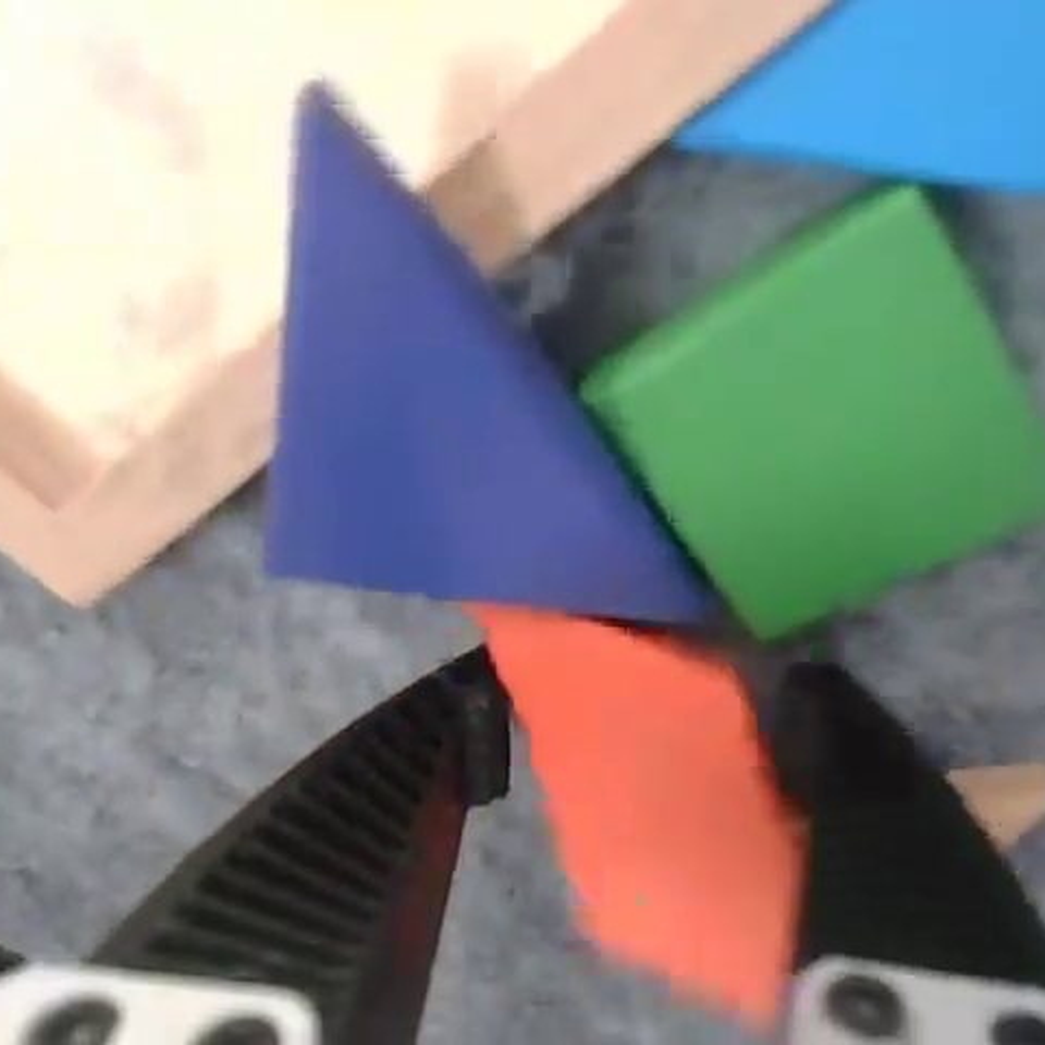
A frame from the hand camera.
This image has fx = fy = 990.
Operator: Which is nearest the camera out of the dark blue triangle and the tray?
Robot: dark blue triangle
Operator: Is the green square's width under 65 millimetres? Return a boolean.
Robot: true
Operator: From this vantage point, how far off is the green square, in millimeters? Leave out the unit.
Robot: 91
